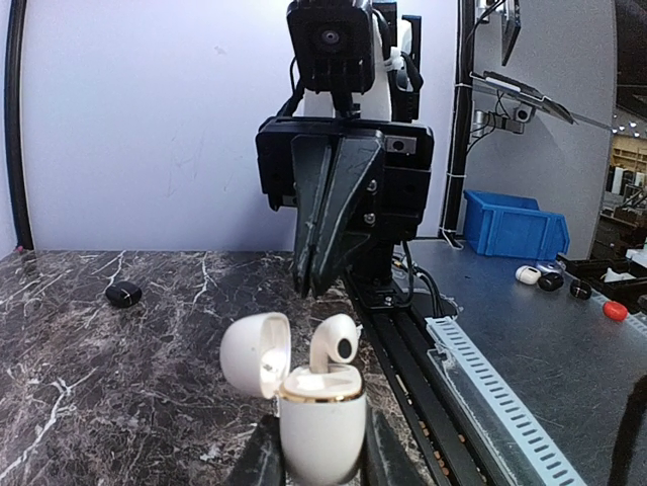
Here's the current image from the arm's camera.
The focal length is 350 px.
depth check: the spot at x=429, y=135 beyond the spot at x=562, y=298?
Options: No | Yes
No
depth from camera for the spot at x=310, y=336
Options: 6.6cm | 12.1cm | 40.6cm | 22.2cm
40.6cm
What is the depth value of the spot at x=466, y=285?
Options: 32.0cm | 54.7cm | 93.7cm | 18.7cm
54.7cm
